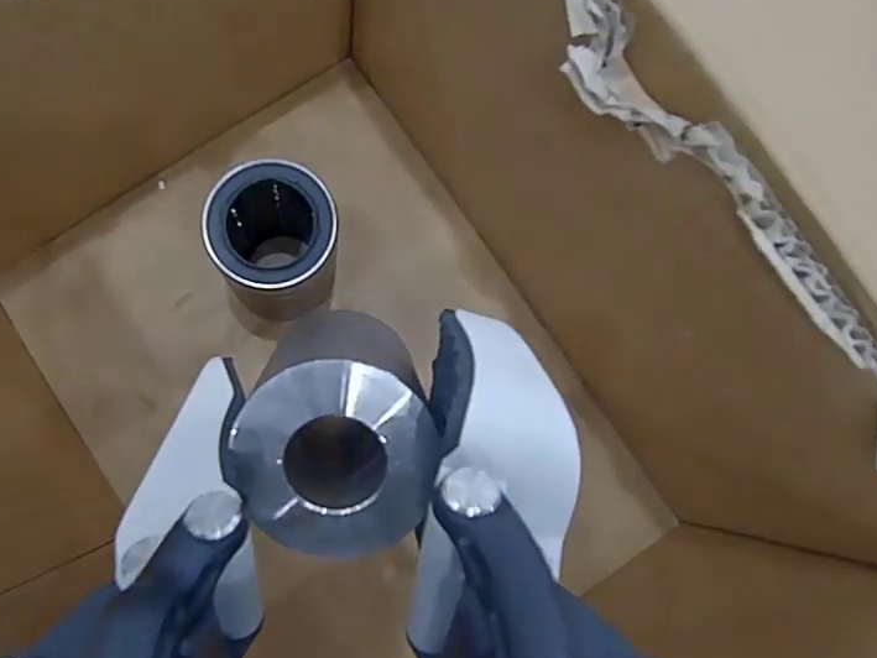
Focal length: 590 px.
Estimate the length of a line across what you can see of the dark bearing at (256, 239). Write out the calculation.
Physical size ≈ 5.0 cm
Endpoints: (203, 239), (337, 239)
Apparent size = 337 − 203 = 134 px
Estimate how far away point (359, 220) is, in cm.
29.2
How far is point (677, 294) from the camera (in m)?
0.18
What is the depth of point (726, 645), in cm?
18.6
